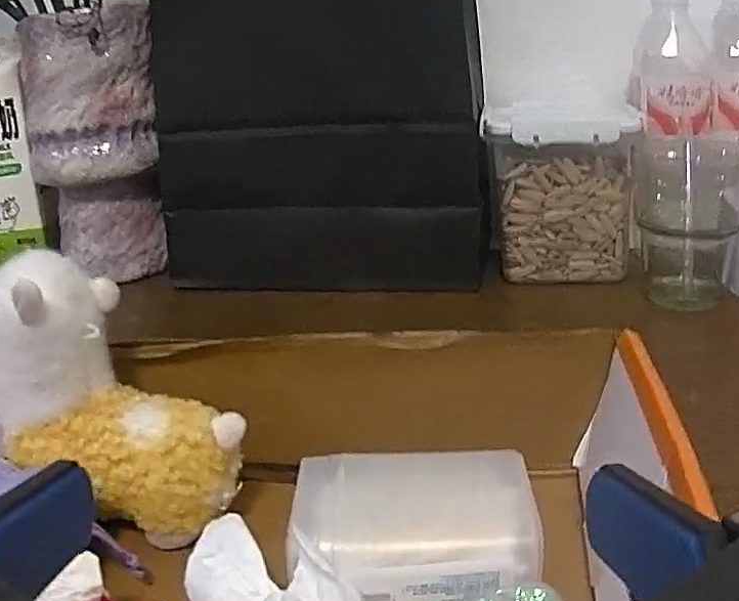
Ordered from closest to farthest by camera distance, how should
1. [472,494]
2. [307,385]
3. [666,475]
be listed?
[666,475] < [472,494] < [307,385]

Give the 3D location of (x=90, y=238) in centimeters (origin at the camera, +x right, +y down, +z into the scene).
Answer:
(-24.5, -5.4, 63.8)

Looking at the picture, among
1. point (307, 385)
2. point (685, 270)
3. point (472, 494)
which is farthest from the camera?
point (685, 270)

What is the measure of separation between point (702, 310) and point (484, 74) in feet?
0.90

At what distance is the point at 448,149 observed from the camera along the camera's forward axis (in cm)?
54.0

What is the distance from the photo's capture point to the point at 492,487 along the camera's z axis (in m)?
0.26

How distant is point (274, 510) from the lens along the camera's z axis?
1.061 feet

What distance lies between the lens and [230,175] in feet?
1.93

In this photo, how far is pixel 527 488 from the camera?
0.26 metres

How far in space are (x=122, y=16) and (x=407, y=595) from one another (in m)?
0.52

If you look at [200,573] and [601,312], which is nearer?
[200,573]

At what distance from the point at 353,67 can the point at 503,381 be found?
1.012 feet

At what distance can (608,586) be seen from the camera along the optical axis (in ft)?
0.80

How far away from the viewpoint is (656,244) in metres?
0.51

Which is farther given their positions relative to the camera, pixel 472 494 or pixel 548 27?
pixel 548 27

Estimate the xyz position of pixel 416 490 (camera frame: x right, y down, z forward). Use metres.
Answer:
(0.017, 0.067, 0.262)

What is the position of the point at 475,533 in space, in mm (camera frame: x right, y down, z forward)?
(35, 76, 239)

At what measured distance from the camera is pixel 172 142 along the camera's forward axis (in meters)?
0.59

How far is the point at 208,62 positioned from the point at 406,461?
40.0 centimetres

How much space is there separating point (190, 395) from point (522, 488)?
16.1 cm

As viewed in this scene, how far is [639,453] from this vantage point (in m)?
0.25

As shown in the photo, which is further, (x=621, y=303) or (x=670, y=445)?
(x=621, y=303)

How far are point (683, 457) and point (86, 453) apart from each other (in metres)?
0.22
